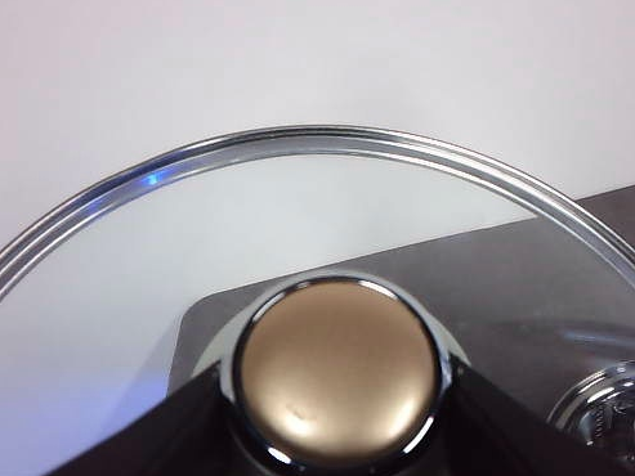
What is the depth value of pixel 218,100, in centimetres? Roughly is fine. In camera coordinates, pixel 218,100 has a depth of 89 cm.
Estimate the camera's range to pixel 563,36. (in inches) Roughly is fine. Along the camera's viewing axis, pixel 563,36 is 31 in out.
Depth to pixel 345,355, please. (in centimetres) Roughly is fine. The estimated depth of pixel 345,355 from the camera is 10 cm.
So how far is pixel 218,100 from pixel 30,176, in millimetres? Taking depth into account, pixel 218,100 and pixel 30,176 are 319 mm apart.
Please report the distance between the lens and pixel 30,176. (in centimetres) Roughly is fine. Relative to the camera, pixel 30,176 sits at a depth of 93 cm.
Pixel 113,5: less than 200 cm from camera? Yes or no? Yes.
